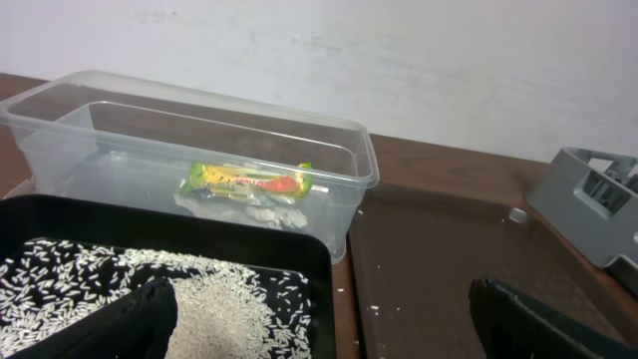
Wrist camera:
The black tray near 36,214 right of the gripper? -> nope
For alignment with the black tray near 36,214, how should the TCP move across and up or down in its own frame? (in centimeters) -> left: 24, down: 7
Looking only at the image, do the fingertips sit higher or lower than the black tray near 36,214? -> lower
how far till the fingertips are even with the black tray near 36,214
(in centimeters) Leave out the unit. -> 16
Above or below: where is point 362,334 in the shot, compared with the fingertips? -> below
